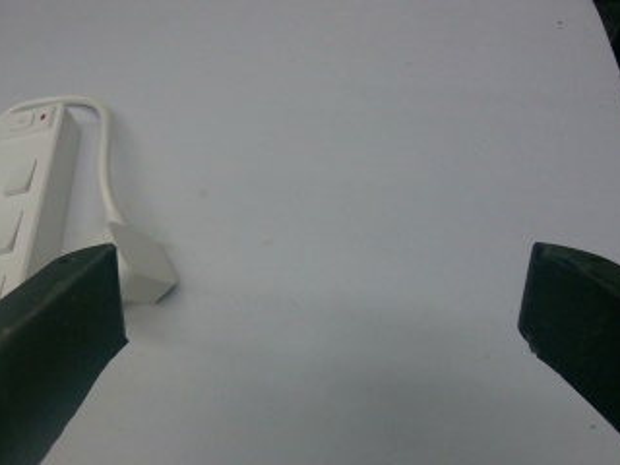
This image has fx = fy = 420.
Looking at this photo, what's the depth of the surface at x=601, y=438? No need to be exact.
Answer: 166 millimeters
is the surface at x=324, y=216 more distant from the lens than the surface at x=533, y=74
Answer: no
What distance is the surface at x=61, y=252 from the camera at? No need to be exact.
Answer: 235 millimeters
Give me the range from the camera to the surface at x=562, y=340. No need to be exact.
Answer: 83 millimeters
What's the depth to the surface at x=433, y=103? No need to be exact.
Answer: 299 millimeters
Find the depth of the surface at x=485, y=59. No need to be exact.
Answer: 329 millimeters
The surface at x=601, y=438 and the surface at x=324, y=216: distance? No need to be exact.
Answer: 154 millimeters
